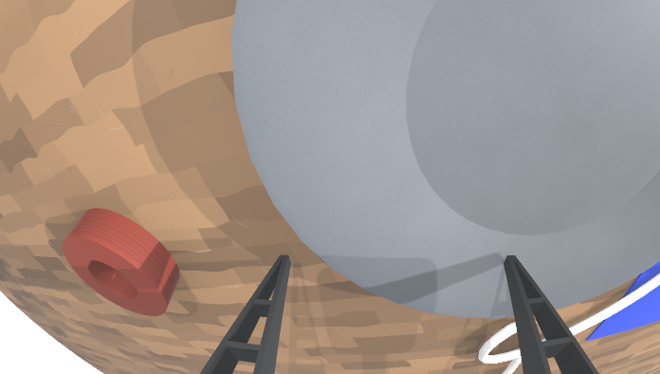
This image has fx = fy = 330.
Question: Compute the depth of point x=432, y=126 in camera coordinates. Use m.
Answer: 0.085 m, roughly.

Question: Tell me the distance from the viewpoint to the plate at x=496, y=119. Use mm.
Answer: 81 mm from the camera.

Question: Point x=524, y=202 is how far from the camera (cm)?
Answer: Point x=524, y=202 sits about 9.7 cm away.

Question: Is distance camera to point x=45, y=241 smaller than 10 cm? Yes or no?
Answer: No

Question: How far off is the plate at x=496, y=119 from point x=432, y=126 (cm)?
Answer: 1.8 cm

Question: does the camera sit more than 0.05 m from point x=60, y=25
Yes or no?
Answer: Yes

